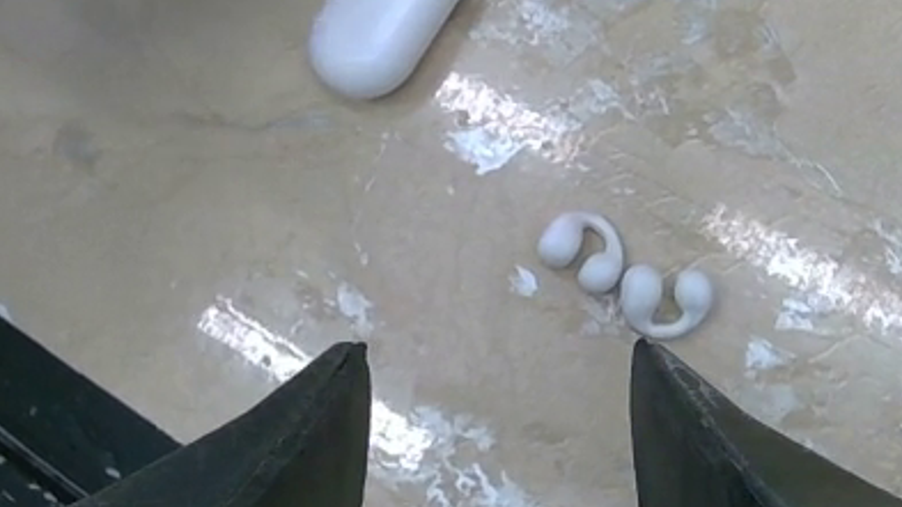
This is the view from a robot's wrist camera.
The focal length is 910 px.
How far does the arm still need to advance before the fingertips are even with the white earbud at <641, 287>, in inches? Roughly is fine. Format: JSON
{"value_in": 3}

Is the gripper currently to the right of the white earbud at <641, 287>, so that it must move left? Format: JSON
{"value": false}

